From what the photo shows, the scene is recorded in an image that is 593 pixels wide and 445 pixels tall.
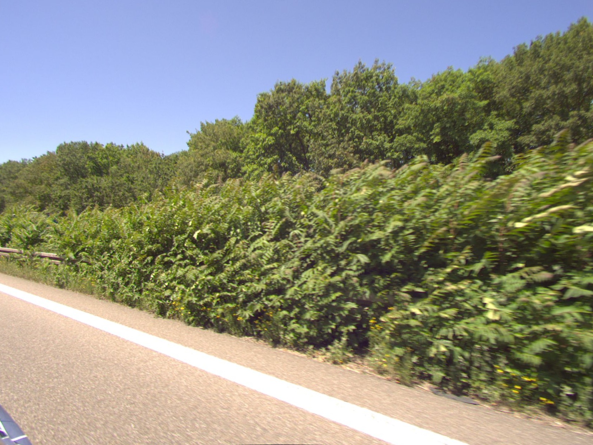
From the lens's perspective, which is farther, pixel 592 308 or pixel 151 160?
pixel 151 160

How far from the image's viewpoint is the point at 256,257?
507 centimetres

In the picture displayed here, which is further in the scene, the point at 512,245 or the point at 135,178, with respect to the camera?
the point at 135,178

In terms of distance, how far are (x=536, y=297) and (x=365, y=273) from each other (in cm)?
169

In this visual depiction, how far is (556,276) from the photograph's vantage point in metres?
3.56

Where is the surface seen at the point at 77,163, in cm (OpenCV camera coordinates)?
(-4535, -1176, 7464)

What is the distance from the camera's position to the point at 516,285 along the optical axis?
326cm

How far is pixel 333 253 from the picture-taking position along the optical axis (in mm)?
4662

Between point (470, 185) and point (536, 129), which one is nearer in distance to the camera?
point (470, 185)

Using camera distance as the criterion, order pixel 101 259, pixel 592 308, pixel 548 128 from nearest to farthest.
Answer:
pixel 592 308 < pixel 101 259 < pixel 548 128

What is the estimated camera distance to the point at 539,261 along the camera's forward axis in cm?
384

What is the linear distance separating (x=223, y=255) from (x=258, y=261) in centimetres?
77

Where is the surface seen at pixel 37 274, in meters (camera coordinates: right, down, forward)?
(-7.39, 1.46, 10.28)

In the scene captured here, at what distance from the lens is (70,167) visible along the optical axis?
74.6 metres

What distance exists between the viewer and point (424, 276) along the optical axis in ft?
15.0

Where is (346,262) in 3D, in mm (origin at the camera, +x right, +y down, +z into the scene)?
(604, 474, 4524)

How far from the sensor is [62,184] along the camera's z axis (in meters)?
74.0

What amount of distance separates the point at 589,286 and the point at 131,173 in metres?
74.6

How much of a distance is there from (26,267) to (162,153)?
64.3 meters

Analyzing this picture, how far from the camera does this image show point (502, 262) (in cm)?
346

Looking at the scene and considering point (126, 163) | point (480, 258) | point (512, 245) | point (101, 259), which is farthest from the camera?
point (126, 163)

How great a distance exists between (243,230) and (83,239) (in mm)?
5878

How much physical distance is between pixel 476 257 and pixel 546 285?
665 mm
